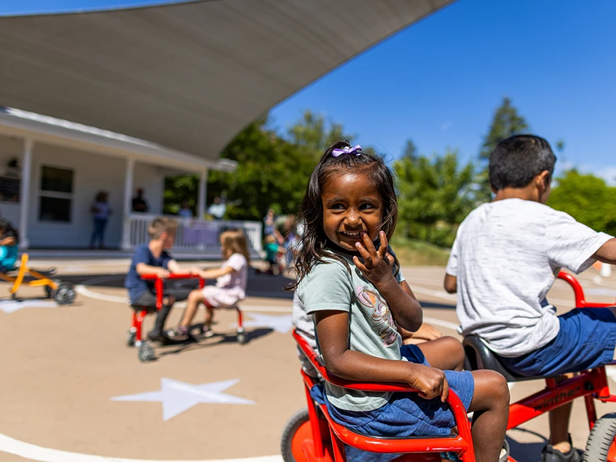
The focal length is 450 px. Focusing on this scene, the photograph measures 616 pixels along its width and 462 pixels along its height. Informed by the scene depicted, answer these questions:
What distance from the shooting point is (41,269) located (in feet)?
30.2

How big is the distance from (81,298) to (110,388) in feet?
12.7

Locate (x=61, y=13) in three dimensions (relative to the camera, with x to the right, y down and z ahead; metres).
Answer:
(-3.64, -3.22, 6.72)

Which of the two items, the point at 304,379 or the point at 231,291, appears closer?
the point at 304,379

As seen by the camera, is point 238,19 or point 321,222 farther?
point 238,19

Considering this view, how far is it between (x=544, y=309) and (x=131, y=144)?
1270 cm

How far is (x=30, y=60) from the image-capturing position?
648cm

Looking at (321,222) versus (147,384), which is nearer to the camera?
(321,222)

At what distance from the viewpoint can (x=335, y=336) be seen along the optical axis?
1440 millimetres

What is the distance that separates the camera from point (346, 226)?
1532 mm

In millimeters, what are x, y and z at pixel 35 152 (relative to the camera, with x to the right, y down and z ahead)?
(-7588, -2185, 12690)

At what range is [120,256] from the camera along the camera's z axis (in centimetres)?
1205

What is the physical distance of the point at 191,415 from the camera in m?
2.97

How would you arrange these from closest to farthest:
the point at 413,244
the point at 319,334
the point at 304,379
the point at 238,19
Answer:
the point at 319,334, the point at 304,379, the point at 238,19, the point at 413,244

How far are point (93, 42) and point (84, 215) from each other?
769 cm

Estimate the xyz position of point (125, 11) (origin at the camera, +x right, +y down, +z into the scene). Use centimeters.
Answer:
(-288, -346, 712)

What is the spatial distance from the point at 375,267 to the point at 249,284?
810 centimetres

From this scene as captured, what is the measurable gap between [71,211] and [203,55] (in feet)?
25.2

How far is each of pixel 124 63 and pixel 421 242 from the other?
17.2 m

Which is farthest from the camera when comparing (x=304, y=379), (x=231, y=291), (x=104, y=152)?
(x=104, y=152)

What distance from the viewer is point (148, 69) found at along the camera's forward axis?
8.91m

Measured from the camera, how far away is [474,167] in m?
26.7

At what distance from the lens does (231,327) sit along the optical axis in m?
5.44
